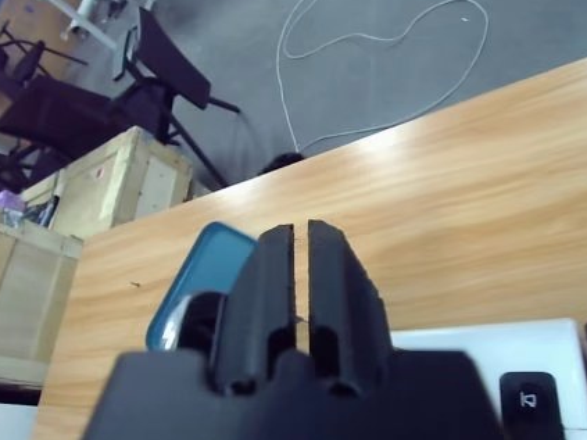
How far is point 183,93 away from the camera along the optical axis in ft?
5.66

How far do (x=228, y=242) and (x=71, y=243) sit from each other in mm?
704

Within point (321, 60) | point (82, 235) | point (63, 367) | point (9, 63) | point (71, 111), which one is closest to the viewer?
point (63, 367)

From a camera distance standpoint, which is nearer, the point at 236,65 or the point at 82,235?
the point at 82,235

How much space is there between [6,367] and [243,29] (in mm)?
2230

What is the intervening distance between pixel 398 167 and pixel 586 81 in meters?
0.20

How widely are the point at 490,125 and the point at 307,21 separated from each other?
192.2 cm

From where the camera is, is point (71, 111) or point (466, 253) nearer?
point (466, 253)

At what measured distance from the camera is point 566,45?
1270mm

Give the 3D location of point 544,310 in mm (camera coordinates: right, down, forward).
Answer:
(225, 81, 363)

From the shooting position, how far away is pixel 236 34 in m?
2.58

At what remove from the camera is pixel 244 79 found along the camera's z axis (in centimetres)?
230.6

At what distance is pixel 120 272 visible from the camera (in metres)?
0.81

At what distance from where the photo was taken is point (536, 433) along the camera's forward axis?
0.15 metres

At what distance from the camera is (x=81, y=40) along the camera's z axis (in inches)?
160.82

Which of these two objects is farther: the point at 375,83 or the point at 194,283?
the point at 375,83

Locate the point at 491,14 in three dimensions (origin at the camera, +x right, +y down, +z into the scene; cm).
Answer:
(68.9, -71.1, 148.9)

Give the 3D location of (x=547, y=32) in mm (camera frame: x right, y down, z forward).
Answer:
(793, -583, 1330)

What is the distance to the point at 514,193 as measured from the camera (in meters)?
0.42

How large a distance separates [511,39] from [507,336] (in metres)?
1.50

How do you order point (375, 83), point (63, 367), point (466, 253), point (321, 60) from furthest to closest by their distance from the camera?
point (321, 60) → point (375, 83) → point (63, 367) → point (466, 253)

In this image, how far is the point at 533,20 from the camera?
137.7 cm

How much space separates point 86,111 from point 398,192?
4.599 ft
